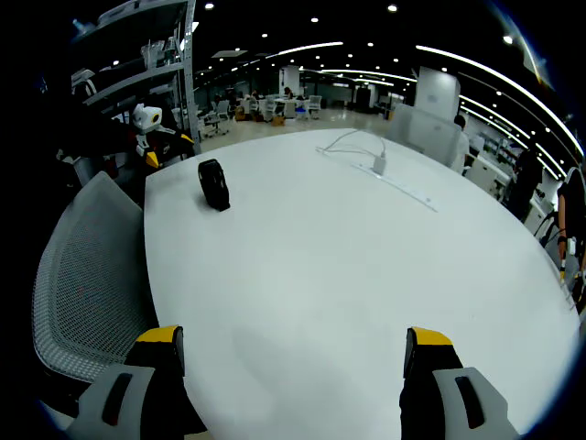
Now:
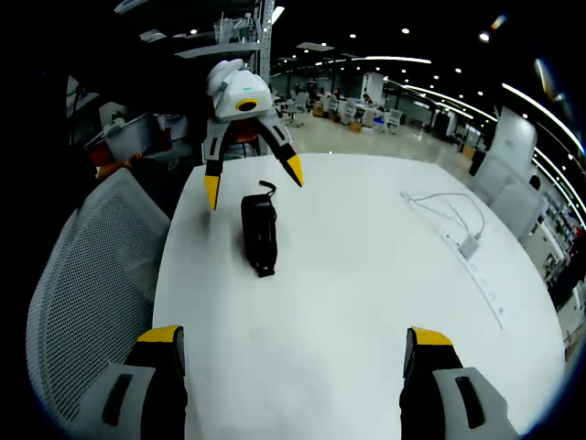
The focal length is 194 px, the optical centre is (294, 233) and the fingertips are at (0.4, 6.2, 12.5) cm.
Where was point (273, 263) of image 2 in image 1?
[227, 201]
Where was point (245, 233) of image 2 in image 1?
[205, 185]
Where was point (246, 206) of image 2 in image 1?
[201, 169]
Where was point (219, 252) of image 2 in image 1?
[186, 209]
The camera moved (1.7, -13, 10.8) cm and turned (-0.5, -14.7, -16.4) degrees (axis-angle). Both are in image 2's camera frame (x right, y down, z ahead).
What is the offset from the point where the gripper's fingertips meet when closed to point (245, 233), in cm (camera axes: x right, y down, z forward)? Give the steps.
Same point in image 1: (205, 185)
Lens distortion: too large to triangulate
Estimated depth ≈ 26.4 cm
Right of the camera = (x - centre x) · depth / focal length = (245 - 294) · 26.4 / 194 = -6.7 cm
Down from the camera = (y - centre y) · depth / focal length = (233 - 233) · 26.4 / 194 = 0.0 cm
From the fingertips = (right, down, depth) - fingertips = (-6.7, 0.0, 26.4) - (0.4, 6.2, 12.5) = (-7.1, -6.2, 13.9) cm
Between the fingers? no
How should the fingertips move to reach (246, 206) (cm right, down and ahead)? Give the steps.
Same point in image 1: (201, 169)
Lens distortion: too large to triangulate
Estimated depth ≈ 24.2 cm
Right of the camera ≈ -6.2 cm
Down from the camera ≈ -3.4 cm
From the fingertips = (right, down, depth) - fingertips = (-6.2, -3.4, 24.2) - (0.4, 6.2, 12.5) = (-6.6, -9.6, 11.7) cm
Between the fingers? no
